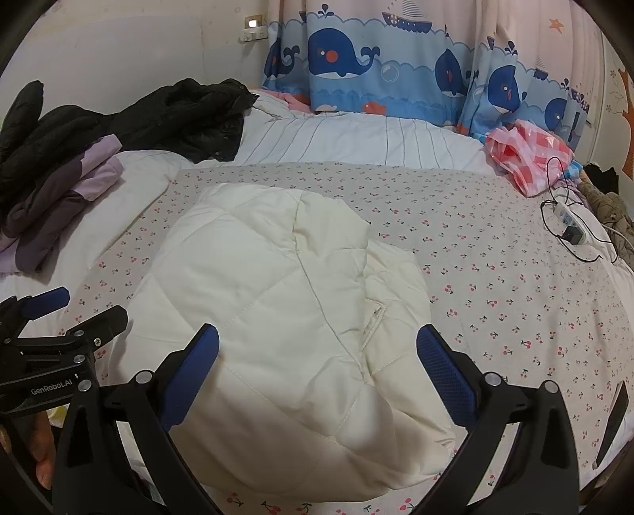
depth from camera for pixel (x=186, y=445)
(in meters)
Pixel (x=186, y=445) lies at roughly 0.091 meters from the camera.
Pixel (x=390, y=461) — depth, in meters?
Looking through the camera, pixel (x=390, y=461) is about 0.102 meters away.
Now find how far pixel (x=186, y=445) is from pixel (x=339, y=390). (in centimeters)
The Euclidean distance from pixel (x=339, y=390) to pixel (x=186, y=445) measures 9.9 centimeters.
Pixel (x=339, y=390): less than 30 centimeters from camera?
yep
